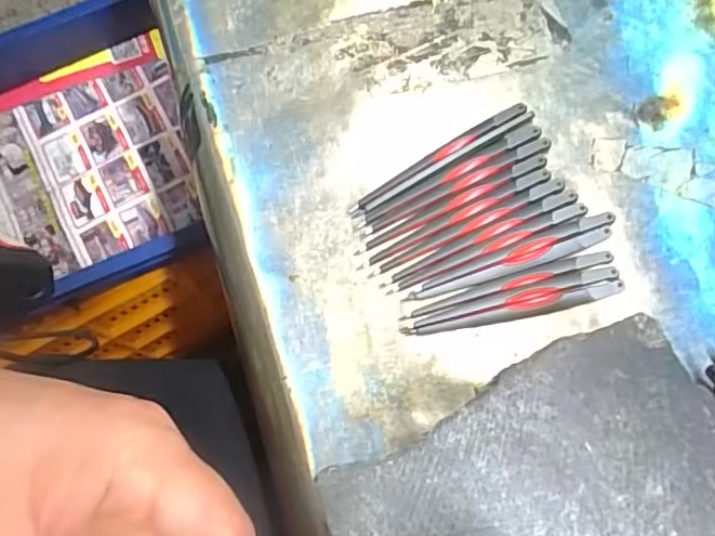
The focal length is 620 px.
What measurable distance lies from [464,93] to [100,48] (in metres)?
0.492

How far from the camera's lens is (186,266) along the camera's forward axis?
657mm

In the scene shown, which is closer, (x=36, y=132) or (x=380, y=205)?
(x=380, y=205)

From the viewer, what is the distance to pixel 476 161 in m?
0.321

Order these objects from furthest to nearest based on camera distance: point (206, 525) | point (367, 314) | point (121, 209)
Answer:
point (121, 209), point (367, 314), point (206, 525)

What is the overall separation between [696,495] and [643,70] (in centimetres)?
22.4

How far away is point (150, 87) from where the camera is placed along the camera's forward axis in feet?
2.187

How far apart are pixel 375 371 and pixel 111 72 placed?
21.03 inches

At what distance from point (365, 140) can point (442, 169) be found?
0.045m

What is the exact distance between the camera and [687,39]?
1.125 feet

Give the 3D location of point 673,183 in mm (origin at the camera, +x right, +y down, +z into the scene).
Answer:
(163, -43, 318)

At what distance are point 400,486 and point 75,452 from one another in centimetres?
11.6

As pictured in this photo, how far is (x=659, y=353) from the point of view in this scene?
237mm

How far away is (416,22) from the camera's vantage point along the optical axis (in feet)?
1.150

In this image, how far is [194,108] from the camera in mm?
351

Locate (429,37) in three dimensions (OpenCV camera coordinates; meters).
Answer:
(0.041, -0.129, 0.348)

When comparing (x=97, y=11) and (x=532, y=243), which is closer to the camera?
(x=532, y=243)

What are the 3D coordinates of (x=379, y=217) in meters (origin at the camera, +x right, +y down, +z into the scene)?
(0.011, -0.026, 0.319)

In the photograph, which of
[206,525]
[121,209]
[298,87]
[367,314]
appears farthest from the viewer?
[121,209]

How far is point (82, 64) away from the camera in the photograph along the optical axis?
666 millimetres

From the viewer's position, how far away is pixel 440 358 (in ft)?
0.971

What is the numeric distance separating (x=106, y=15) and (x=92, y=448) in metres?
0.595
